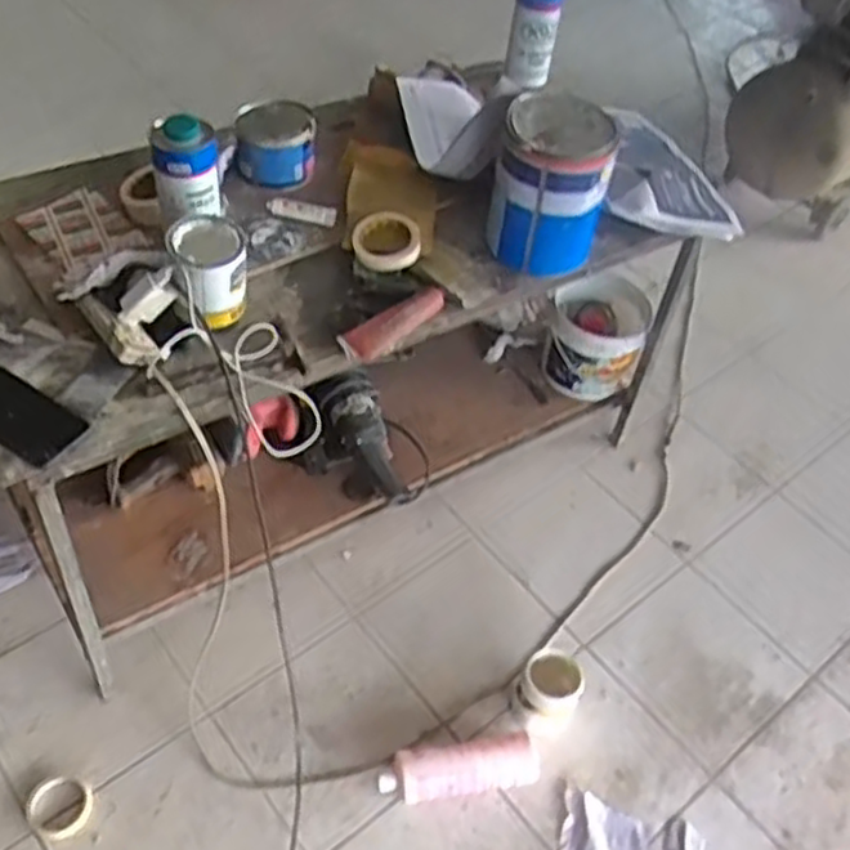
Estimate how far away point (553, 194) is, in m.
1.286
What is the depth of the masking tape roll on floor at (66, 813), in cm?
136.8
